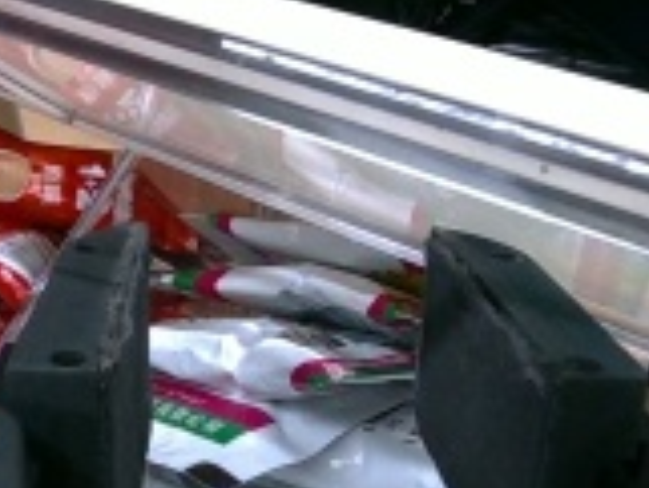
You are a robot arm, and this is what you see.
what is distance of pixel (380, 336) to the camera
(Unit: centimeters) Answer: Roughly 17.5 centimeters from the viewpoint.
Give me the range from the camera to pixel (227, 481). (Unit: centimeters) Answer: 14.5 centimeters.
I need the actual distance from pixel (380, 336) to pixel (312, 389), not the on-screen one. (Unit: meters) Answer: About 0.024 meters, straight-line.
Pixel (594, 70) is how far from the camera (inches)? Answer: 79.2 inches or so.
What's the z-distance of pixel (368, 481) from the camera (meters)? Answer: Its depth is about 0.160 meters.
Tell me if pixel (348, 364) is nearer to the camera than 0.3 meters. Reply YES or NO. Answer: YES
